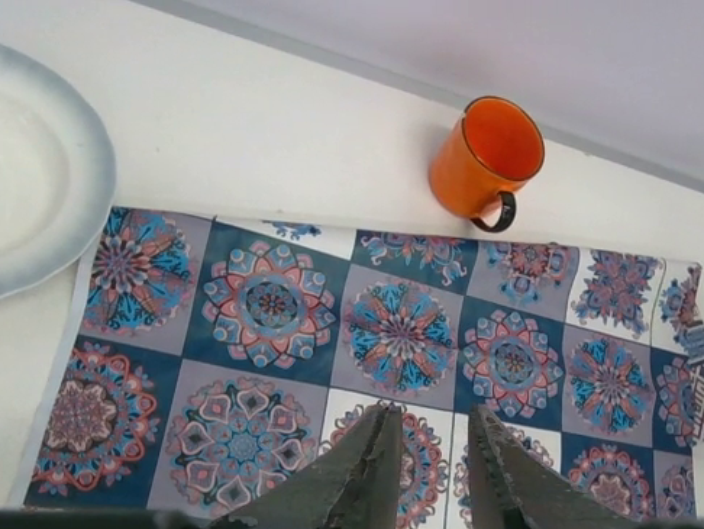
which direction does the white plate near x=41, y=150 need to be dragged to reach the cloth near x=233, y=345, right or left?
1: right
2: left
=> 1
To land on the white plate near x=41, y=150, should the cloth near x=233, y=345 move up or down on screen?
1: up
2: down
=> 1
